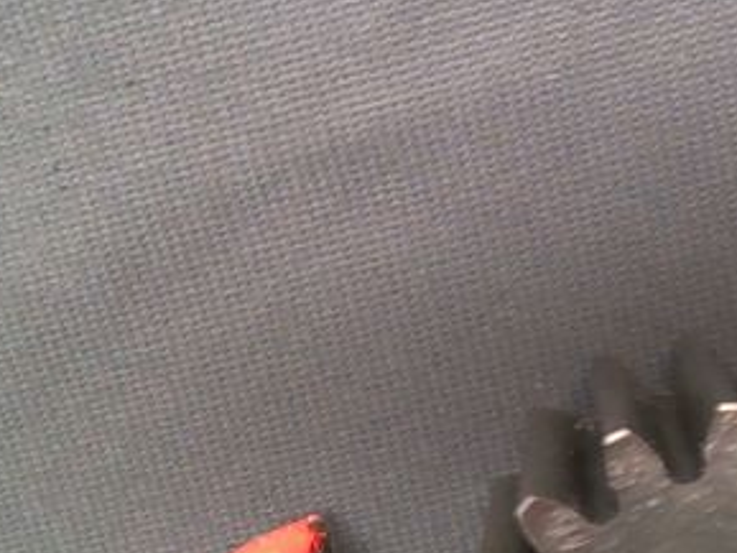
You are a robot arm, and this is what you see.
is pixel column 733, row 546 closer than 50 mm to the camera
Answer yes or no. no
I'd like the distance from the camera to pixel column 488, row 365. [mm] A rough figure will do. 95 mm
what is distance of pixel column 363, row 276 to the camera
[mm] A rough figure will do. 96 mm
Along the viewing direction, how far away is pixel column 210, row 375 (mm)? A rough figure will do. 100 mm
